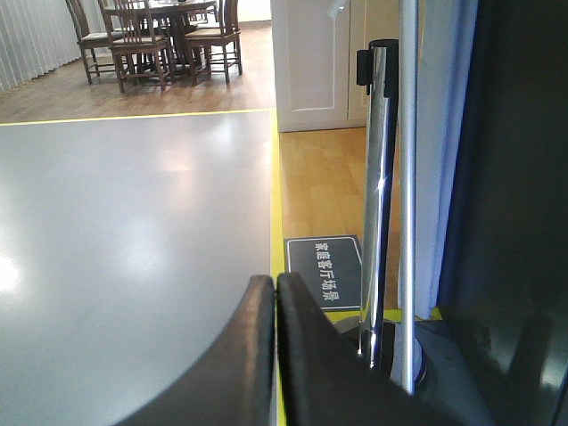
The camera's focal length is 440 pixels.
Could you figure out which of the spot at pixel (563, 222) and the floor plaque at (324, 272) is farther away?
the floor plaque at (324, 272)
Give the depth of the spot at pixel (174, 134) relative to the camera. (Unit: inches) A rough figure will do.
112 in
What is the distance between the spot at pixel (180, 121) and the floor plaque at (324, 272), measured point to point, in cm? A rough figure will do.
191 cm
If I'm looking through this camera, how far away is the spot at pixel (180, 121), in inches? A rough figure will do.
121 in
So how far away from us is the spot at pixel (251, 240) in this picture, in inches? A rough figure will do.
67 in
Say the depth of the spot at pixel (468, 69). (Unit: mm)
1087 mm
